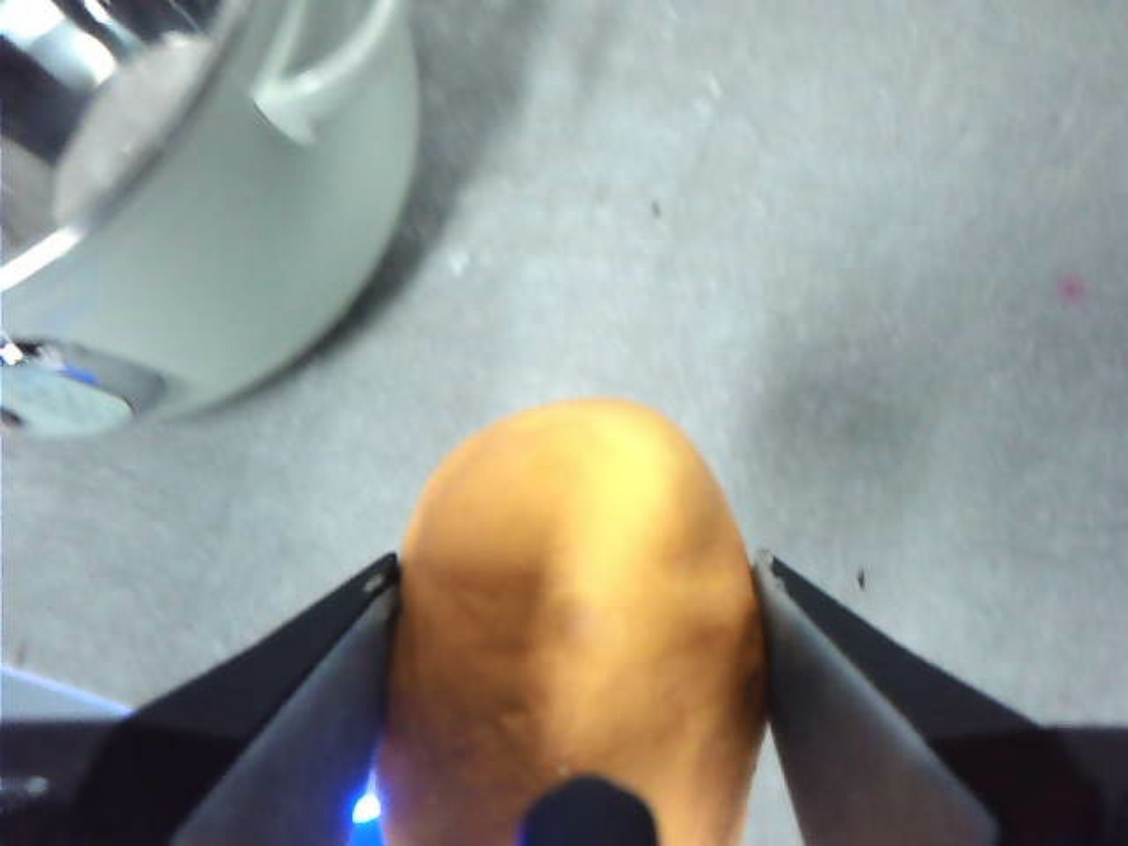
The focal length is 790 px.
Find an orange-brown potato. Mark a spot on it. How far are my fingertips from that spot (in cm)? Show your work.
Where the fingertips would meet: at (577, 573), depth ≈ 13.4 cm
Orange-brown potato: at (577, 630), depth ≈ 9.4 cm
Forward = object depth − fingertip depth = 9.4 − 13.4 = -4.0 cm
Right of the fingertips ≈ 0.0 cm
Down from the fingertips ≈ -0.1 cm
Straight-line distance = √(forward² + right² + down²) = √((-4.0)² + 0.0² + (-0.1)²) = 4.0 cm
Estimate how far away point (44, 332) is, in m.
0.235
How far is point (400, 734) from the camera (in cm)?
10.8
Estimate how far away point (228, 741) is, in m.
0.076
